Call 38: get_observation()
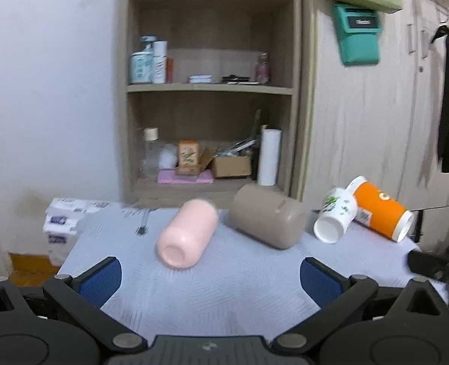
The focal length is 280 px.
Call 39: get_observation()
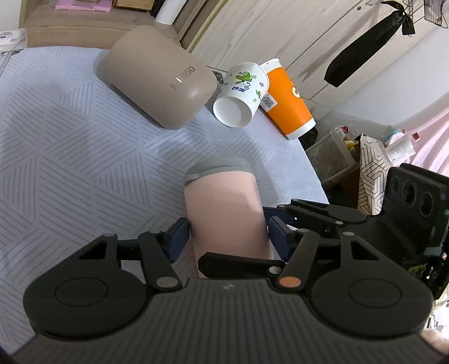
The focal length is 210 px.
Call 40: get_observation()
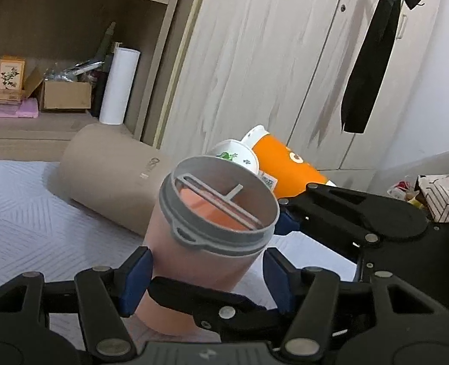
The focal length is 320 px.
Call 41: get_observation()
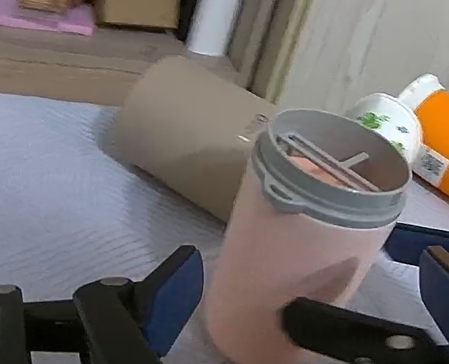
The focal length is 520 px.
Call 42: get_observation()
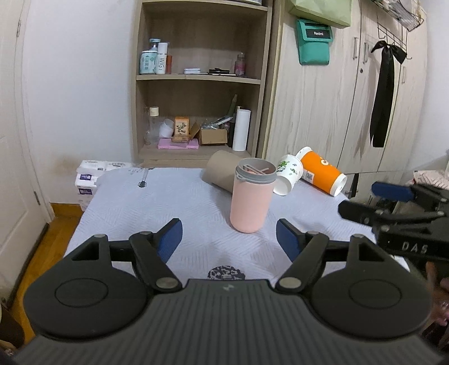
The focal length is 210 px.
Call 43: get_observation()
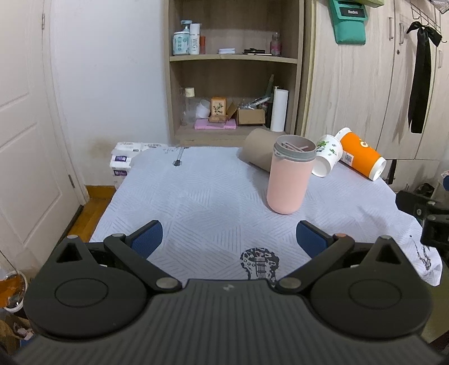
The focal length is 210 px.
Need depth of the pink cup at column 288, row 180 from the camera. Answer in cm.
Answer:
27.7 centimetres
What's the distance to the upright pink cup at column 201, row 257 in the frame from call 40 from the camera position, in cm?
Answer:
13.8 centimetres
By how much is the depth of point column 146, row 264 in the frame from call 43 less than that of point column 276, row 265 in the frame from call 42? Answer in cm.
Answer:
20.8 centimetres
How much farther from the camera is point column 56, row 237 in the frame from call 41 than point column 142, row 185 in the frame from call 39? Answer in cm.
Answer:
9.8 centimetres
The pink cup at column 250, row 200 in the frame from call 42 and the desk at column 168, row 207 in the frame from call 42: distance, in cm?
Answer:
16.5 centimetres
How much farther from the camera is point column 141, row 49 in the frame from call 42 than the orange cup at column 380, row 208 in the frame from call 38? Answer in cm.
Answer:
18.4 centimetres
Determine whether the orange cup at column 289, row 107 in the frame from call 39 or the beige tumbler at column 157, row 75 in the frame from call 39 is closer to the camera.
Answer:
the beige tumbler
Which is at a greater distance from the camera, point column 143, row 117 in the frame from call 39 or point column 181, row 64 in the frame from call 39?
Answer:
point column 143, row 117 in the frame from call 39
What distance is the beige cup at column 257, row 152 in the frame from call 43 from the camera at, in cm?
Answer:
40.3 centimetres
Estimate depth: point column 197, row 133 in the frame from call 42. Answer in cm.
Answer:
95.2 centimetres
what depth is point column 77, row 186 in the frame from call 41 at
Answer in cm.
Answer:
31.0 centimetres
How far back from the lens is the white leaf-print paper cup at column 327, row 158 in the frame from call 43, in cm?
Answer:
38.5 centimetres
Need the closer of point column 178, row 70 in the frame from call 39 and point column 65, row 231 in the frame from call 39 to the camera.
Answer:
point column 65, row 231 in the frame from call 39
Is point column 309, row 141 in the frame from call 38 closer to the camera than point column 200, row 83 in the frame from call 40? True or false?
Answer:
false
